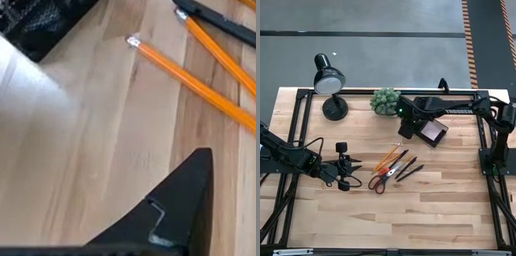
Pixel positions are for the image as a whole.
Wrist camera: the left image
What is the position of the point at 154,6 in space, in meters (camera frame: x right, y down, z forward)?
(0.023, -0.102, 0.337)

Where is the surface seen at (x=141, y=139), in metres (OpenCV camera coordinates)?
(0.009, 0.008, 0.271)

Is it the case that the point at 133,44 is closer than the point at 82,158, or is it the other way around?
the point at 82,158

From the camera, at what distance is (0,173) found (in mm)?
332

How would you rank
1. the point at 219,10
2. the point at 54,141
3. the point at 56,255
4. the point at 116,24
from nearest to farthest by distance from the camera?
the point at 56,255, the point at 219,10, the point at 54,141, the point at 116,24

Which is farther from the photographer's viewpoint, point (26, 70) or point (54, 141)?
point (26, 70)

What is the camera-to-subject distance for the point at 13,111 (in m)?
0.365

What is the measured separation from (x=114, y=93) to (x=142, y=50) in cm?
3.9

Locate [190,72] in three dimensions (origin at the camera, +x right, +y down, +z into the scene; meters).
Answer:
(0.044, -0.038, 0.276)

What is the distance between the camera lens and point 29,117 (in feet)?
1.146

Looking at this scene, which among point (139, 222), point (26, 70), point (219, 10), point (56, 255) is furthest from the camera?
point (26, 70)

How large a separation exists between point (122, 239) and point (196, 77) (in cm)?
21.9

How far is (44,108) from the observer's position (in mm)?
345

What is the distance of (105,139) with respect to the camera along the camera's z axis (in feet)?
0.949

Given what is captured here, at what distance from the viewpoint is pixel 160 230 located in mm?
65

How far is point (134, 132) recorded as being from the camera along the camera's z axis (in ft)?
0.909

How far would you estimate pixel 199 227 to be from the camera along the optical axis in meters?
0.065

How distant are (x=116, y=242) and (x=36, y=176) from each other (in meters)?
0.253

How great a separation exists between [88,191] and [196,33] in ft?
0.435

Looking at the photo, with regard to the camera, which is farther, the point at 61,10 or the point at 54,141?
the point at 61,10

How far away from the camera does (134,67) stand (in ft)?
1.016

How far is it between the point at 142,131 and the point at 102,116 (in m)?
0.041

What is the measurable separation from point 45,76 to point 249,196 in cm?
22.3
